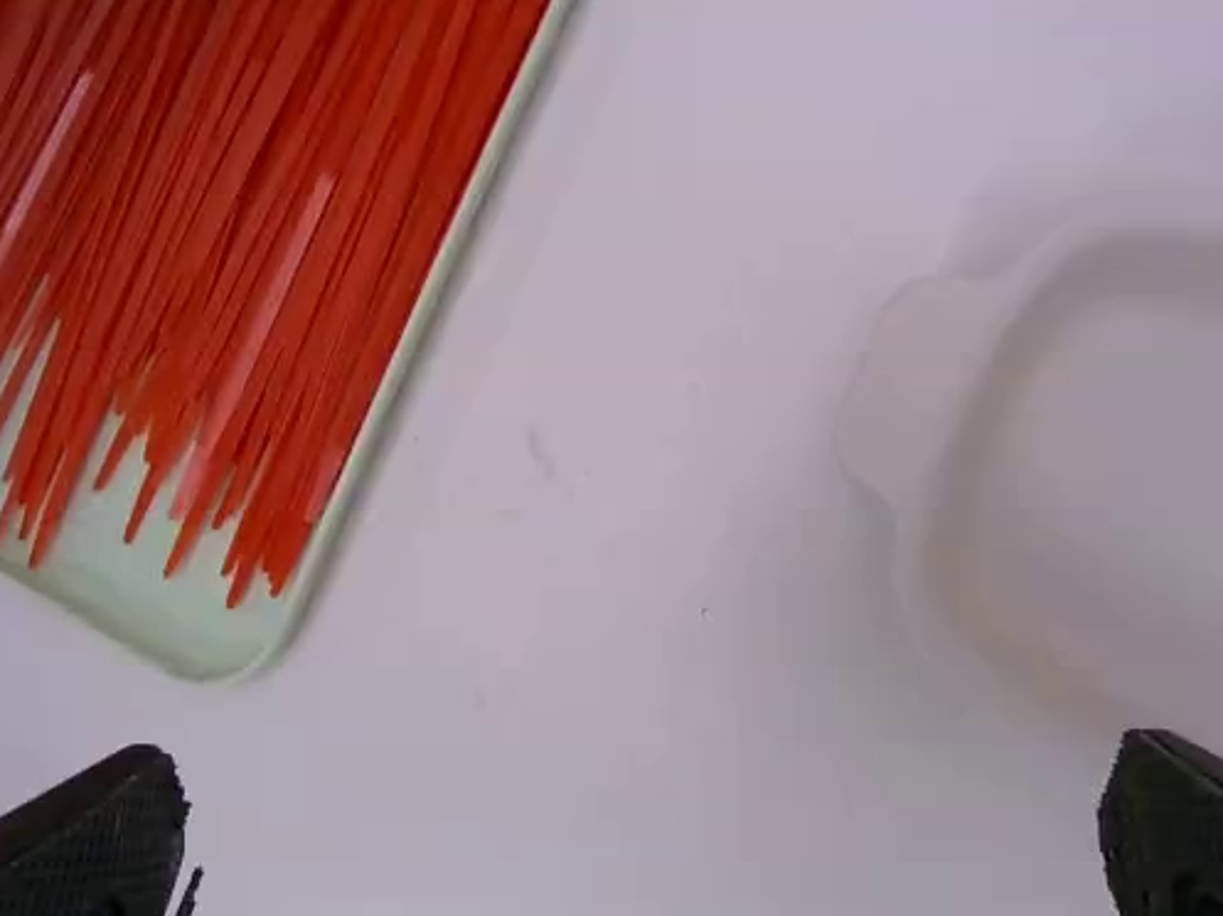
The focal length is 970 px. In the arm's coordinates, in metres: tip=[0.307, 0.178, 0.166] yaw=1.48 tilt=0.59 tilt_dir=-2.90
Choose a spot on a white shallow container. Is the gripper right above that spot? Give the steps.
White shallow container: pixel (1138, 441)
Going straight down, the gripper lands at: (796, 623)
Error right in the picture ≈ 0.099 m
Error up in the picture ≈ 0.051 m
Picture right, in the arm's axes = (cos(yaw), sin(yaw)) = (cos(1.48), sin(1.48)) = (0.091, 0.996)
Picture up, in the arm's axes = (-sin(yaw), cos(yaw)) = (-0.996, 0.091)
Move = error right × picture right + error up × picture up = 0.099 × (0.091, 0.996) + 0.051 × (-0.996, 0.091) = (-0.042, 0.103) m
Goal = tip + move = (0.307, 0.178) + (-0.042, 0.103) = (0.265, 0.281) m
Length of the move = √((-0.042)² + 0.103²) = 0.111 m
Lined up (within 0.02 m)? 0.111 ≥ 0.02, so no
